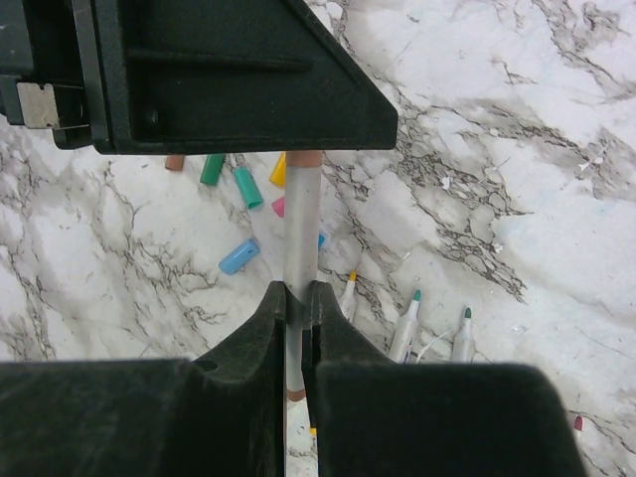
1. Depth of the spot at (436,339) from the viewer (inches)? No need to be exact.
Somewhere near 10in.
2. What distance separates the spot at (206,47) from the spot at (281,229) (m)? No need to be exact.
I'd say 0.19m.
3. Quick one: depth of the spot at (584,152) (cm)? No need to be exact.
About 25cm from the camera.
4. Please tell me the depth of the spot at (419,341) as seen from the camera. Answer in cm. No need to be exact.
26cm, roughly.
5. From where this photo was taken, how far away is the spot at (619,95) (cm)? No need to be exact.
Its depth is about 25cm.
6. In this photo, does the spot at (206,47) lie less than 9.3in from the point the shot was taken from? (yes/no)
yes
